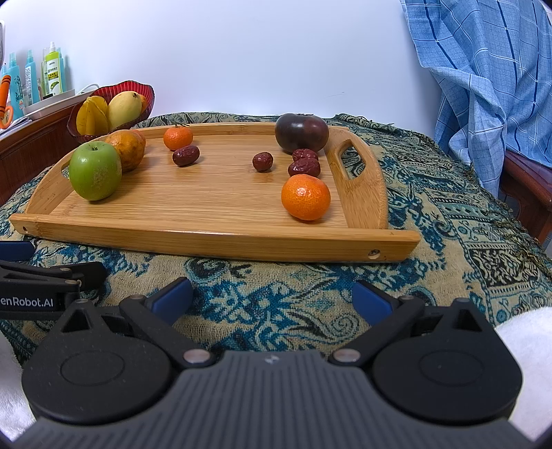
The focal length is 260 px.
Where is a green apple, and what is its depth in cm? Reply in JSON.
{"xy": [95, 165], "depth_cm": 19.4}
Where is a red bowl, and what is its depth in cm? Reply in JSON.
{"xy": [108, 92], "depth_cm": 51.8}
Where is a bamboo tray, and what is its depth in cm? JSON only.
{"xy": [211, 208], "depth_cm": 21.1}
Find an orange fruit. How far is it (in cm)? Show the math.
Pixel: (305, 195)
Edge pixels: (283, 186), (327, 208)
Size in pixels = sqrt((327 - 283)^2 + (208 - 186)^2) = 49 px
Physical size ≈ 3.7 cm
Depth = focal length * physical size / size in pixels = 260 * 3.7 / 49 = 19.6 cm
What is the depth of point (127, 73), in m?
0.601
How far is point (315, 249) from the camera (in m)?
0.161
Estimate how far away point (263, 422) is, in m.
0.037
